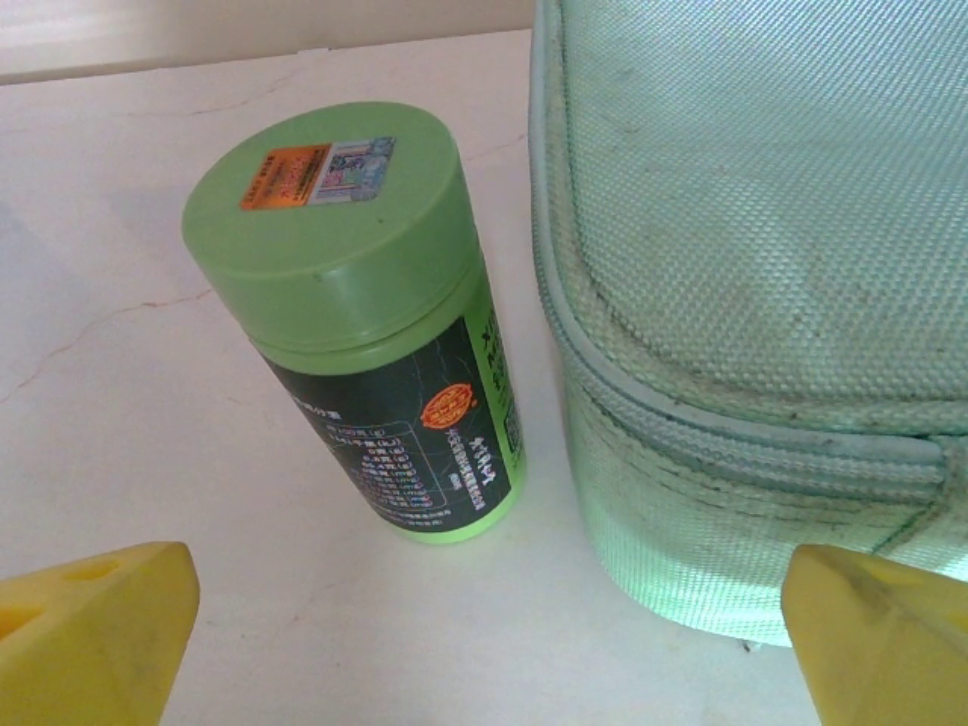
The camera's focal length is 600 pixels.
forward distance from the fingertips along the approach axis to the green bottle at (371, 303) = 2 centimeters.
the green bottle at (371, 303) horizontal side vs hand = Left.
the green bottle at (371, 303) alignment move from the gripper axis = Left 2 centimeters and up 4 centimeters.
